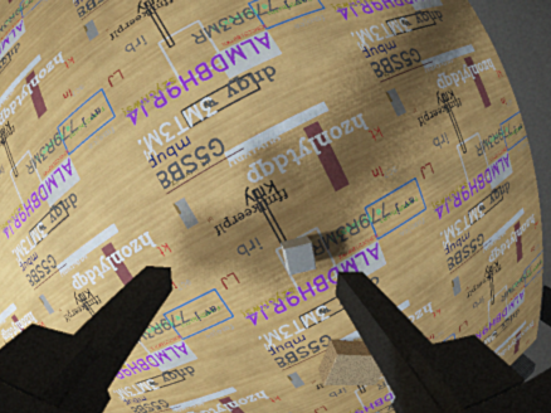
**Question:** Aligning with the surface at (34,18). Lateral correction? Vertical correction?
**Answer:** 26.7 cm to the left, then 26.3 cm up

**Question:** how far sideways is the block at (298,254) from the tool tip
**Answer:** 3.5 cm to the right

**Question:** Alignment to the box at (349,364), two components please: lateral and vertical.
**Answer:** 9.5 cm to the right, then 13.4 cm down

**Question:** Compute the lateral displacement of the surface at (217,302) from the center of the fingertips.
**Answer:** 3.8 cm to the left

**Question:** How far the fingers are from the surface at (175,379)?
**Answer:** about 23.2 cm

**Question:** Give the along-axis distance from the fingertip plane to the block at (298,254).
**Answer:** about 8.9 cm

